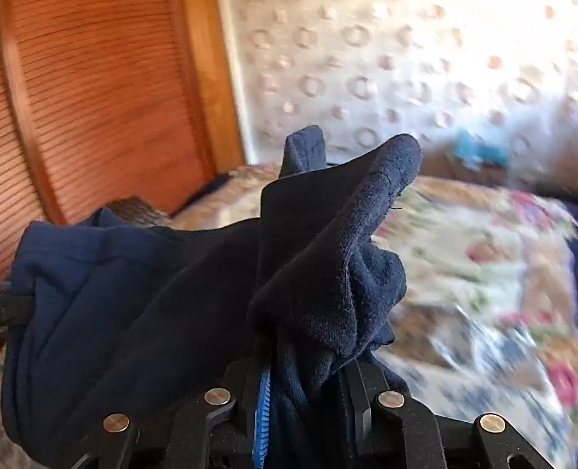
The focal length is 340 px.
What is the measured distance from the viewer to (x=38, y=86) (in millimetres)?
688

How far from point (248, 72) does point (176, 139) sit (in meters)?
1.13

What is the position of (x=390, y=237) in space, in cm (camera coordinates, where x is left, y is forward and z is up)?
(-29.8, 95.4, -0.7)

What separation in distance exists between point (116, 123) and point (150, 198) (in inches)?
12.15

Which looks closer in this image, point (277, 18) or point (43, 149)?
point (43, 149)

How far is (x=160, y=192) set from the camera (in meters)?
1.20

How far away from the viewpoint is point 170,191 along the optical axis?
4.057 ft

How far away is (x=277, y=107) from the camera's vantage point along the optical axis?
6.946ft

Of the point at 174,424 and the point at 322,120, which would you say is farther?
the point at 322,120

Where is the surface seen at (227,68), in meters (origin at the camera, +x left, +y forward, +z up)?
(0.429, 2.060, 1.135)

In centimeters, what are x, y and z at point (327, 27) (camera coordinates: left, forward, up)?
(-21.1, 166.7, 119.9)

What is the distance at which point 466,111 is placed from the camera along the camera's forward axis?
5.103 feet

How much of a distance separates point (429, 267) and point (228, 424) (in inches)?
32.42

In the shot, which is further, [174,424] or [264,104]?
[264,104]

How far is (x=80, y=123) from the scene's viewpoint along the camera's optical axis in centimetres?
85.1

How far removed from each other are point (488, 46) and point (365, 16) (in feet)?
2.25

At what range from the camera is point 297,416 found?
89 millimetres

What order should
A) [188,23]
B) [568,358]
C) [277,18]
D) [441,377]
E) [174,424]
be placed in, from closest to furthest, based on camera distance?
[174,424] → [441,377] → [568,358] → [188,23] → [277,18]

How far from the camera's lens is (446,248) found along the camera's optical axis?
2.841ft

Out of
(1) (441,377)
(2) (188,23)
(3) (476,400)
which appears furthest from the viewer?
(2) (188,23)

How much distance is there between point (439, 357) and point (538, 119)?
1.60 m

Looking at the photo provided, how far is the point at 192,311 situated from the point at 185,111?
1261 mm

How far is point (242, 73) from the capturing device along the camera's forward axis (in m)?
2.09
